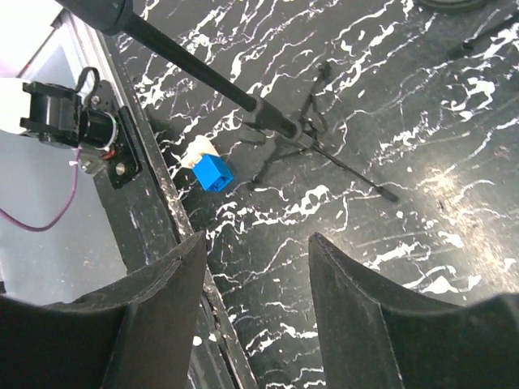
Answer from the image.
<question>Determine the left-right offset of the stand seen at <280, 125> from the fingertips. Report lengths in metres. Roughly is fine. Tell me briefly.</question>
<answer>0.02 m to the right or so.</answer>
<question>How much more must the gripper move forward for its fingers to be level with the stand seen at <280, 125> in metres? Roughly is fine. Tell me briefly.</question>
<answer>Approximately 0.18 m.</answer>
